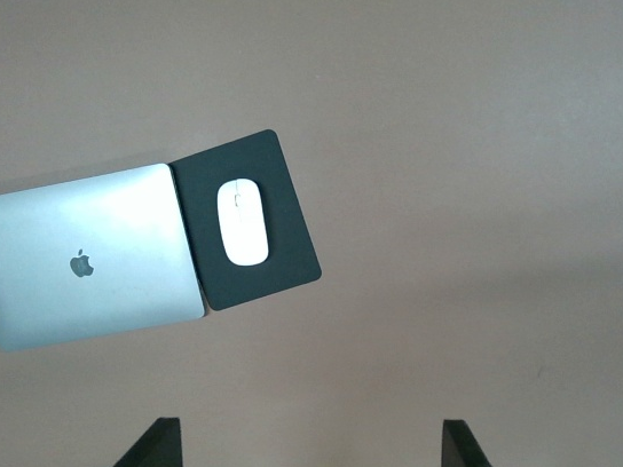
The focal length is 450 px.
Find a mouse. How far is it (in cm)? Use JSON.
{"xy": [244, 220], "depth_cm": 57.5}
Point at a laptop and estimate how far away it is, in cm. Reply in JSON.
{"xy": [84, 258], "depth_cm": 59.2}
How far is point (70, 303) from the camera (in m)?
0.60
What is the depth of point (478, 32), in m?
0.55
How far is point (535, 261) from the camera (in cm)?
60.3
